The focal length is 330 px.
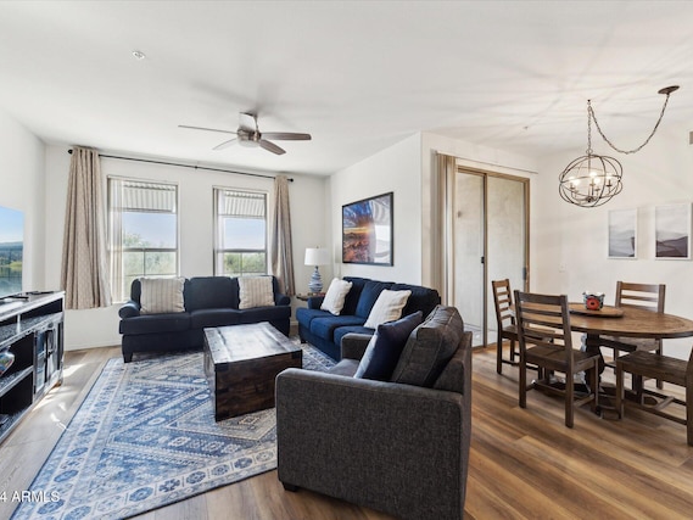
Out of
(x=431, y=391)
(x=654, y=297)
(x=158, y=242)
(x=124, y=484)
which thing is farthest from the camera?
(x=158, y=242)

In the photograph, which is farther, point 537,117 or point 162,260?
point 162,260

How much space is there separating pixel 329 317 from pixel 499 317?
197 centimetres

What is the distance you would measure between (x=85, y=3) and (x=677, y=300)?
549 cm

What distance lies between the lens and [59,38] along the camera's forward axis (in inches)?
86.3

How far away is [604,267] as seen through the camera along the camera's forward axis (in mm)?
3995

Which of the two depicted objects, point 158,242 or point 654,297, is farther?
point 158,242

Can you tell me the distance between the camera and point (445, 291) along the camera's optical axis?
379 cm

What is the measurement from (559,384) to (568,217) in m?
2.48

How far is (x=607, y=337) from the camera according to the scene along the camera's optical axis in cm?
290

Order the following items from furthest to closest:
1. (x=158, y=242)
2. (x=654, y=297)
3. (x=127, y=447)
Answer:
(x=158, y=242) → (x=654, y=297) → (x=127, y=447)

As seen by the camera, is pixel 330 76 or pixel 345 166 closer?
pixel 330 76

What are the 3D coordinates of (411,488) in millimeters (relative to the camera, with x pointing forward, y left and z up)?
(1480, -295, -1034)

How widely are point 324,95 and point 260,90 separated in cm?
54

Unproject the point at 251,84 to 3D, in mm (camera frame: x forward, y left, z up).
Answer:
(2713, 759, 1417)

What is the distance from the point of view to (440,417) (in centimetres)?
141

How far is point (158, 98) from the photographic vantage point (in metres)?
2.99

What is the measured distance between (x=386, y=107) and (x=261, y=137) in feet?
4.06

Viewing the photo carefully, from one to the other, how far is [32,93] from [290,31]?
2.50 meters

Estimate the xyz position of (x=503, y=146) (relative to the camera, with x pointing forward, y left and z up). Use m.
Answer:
(4.23, -2.07, 1.48)

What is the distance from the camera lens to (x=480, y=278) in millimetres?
4368

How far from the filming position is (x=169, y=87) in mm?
2780

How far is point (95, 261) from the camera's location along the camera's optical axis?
4.49m
